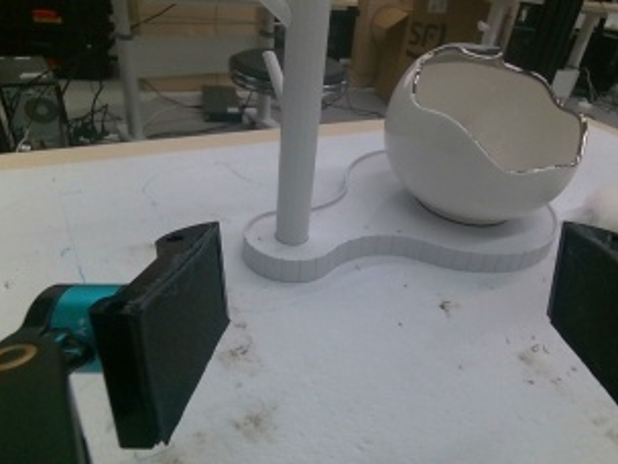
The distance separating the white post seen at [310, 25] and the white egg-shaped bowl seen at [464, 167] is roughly 12.1 cm.
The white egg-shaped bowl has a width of 12.4 cm.
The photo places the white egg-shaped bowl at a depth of 26.7 cm.
